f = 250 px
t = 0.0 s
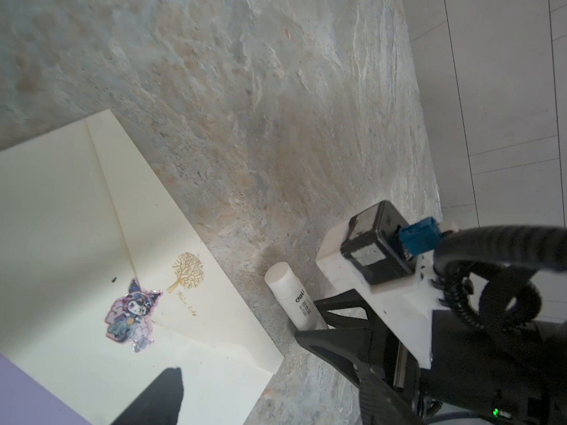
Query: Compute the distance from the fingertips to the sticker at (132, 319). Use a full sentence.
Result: The gap between the jaw tips and the sticker at (132, 319) is about 10.4cm.
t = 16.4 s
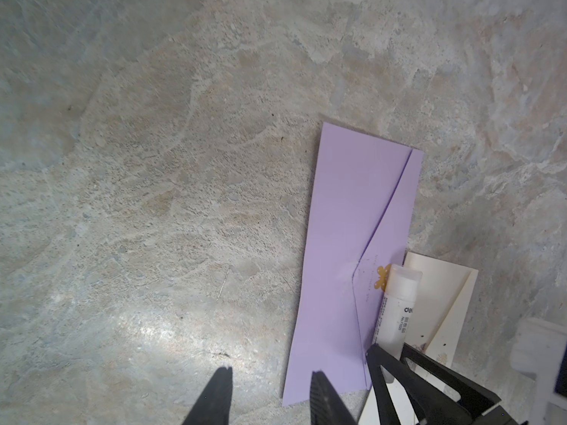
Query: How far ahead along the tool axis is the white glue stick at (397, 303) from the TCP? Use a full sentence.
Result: The axial distance from the jaws to the white glue stick at (397, 303) is 11.6cm.
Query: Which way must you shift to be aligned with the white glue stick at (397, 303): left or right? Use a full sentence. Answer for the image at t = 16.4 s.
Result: Horizontally, the white glue stick at (397, 303) is offset from the gripper to the right.
